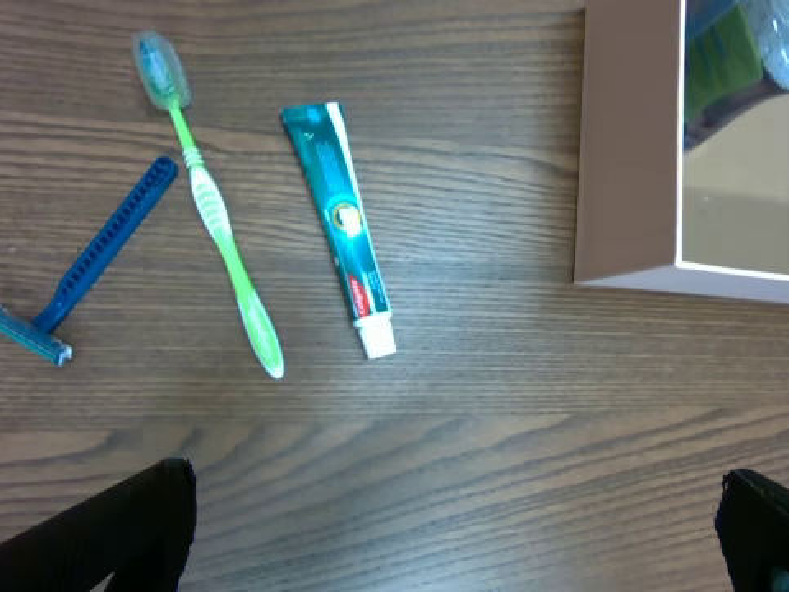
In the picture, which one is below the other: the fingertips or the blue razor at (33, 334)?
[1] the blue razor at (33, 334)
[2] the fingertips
2
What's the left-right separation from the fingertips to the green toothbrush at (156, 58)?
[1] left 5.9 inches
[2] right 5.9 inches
1
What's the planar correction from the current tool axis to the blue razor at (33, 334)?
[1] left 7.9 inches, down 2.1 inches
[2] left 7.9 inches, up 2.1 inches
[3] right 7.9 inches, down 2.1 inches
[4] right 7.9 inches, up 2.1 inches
1
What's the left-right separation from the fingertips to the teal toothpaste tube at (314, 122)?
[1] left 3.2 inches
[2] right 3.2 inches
1
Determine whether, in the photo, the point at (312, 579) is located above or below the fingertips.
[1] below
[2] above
1
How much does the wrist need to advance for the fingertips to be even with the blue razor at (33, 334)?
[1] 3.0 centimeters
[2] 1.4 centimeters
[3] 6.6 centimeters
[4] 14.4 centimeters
4
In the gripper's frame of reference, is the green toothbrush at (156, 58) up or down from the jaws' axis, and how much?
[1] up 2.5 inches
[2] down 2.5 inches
1
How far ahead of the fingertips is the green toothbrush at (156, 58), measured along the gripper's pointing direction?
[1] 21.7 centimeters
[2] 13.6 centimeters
1
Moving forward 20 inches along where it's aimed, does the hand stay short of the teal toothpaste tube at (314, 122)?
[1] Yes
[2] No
2
